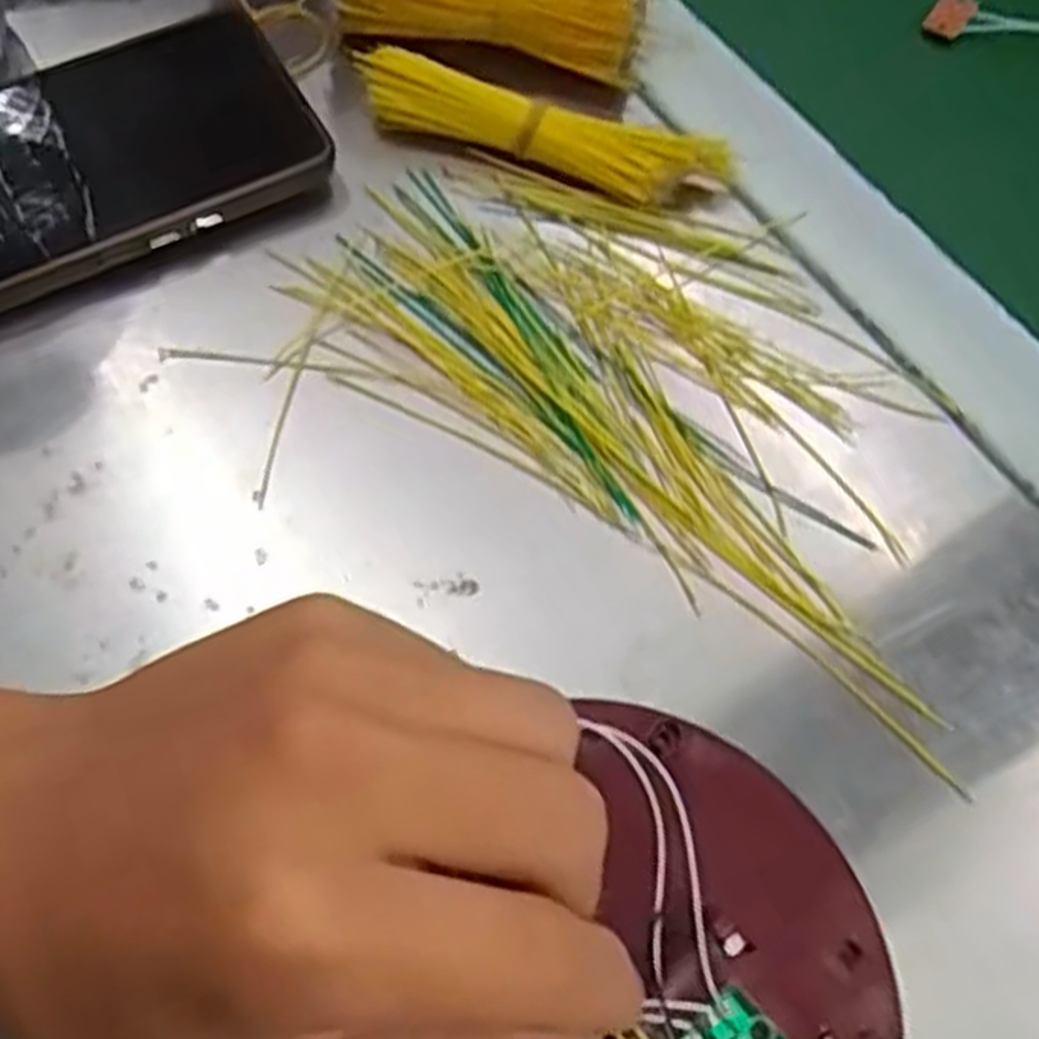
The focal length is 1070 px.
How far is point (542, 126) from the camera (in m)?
0.324
